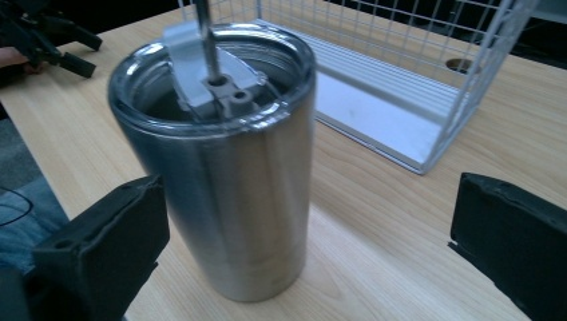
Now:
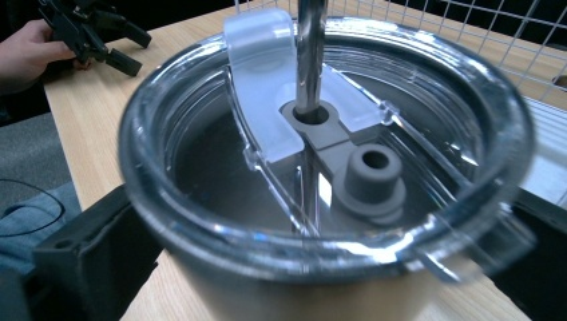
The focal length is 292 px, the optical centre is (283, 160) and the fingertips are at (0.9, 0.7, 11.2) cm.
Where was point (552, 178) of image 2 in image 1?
[431, 133]
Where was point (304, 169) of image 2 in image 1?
[216, 112]
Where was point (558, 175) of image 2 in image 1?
[435, 131]
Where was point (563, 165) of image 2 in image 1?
[440, 124]
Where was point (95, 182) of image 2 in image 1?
[64, 171]
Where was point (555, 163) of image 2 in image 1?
[436, 124]
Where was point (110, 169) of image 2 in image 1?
[76, 159]
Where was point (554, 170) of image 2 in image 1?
[434, 128]
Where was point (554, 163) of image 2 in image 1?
[435, 124]
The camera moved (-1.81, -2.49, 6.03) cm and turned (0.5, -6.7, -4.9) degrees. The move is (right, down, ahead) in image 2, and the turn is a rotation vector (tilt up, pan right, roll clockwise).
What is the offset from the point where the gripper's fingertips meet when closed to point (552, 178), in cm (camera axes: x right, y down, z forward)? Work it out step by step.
Same point in image 1: (431, 133)
Lens distortion: small
Corrected for the turn = (431, 133) rotated by (-0.5, 6.7, 4.9) degrees = (479, 149)
Disparity in x = 479 - 552 = -73 px
Pixels from centre = 479 - 283 = 196 px
Depth = (focal length * move right - pixels from centre * move ahead) / disparity = (292 * (-1.81) - 196 * 6.03) / (-73) = (-528.52 - 1181.88) / (-73) = -1710.4 / (-73) = 23.4 cm
Right of the camera ~ 21.9 cm
Down from the camera ~ 1.5 cm
From the fingertips = (right, down, depth) - fingertips = (21.9, 1.5, 23.4) - (0.9, 0.7, 11.2) = (21.0, 0.8, 12.2) cm
Between the fingers? no
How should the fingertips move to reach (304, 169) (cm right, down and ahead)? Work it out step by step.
Same point in image 1: (216, 112)
Lens distortion: small
Corrected for the turn = (216, 112) rotated by (-0.5, 6.7, 4.9) degrees = (255, 111)
Disparity in y = 111 - 169 = -58 px
Pixels from centre = 111 - 160 = -49 px
Depth = (focal length * move down - pixels from centre * move ahead) / disparity = (292 * (-2.49) - (-49) * 6.03) / (-58) = (-727.08 - (-295.47)) / (-58) = -431.61 / (-58) = 7.4 cm
Right of the camera = (x - centre x) * depth / focal length = (304 - 283) * 7.4 / 292 = 0.5 cm
Down from the camera = (y - centre y) * depth / focal length = (169 - 160) * 7.4 / 292 = 0.2 cm
From the fingertips = (right, down, depth) - fingertips = (0.5, 0.2, 7.4) - (0.9, 0.7, 11.2) = (-0.4, -0.5, -3.8) cm
Between the fingers? maybe
